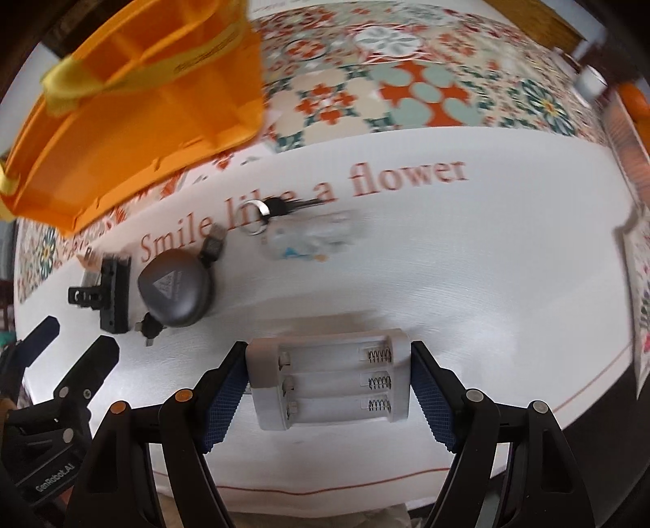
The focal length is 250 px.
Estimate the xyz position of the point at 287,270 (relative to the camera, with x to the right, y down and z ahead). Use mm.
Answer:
(-26, -6, 159)

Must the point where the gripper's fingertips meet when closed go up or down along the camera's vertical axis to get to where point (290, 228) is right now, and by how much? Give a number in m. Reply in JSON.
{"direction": "up", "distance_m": 0.064}

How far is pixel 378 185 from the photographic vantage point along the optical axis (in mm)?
160

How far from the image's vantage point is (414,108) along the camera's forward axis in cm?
16.4

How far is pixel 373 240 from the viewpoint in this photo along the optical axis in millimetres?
157

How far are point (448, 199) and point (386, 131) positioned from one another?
2.73 inches

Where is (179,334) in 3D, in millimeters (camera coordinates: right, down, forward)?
(-112, 41, 160)

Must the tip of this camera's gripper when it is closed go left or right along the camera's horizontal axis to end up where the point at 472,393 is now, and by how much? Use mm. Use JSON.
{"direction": "right", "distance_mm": 50}

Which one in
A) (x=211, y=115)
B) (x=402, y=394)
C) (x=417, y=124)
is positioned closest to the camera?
(x=402, y=394)

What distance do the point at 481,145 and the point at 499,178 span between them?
0.03m

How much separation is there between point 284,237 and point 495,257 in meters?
0.14

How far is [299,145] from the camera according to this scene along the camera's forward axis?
167 millimetres

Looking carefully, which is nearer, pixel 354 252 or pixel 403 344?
pixel 403 344

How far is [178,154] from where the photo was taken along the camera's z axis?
0.16 meters

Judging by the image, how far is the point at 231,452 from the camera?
0.15 meters

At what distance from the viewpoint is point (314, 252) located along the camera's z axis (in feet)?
0.47

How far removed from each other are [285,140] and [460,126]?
0.475ft

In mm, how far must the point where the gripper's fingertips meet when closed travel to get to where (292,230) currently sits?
67

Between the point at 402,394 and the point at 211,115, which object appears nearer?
the point at 402,394

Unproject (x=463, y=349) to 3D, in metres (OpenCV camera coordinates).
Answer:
(0.090, 0.046, 0.146)

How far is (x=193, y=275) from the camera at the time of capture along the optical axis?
5.40 inches

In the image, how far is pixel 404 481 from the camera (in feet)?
0.46

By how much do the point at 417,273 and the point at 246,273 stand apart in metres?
0.11

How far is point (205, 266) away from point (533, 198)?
0.864 feet

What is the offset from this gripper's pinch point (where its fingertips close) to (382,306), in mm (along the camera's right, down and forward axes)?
(32, -20, 23)

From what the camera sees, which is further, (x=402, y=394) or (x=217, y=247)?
(x=217, y=247)

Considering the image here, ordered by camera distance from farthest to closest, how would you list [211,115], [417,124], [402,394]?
1. [417,124]
2. [211,115]
3. [402,394]
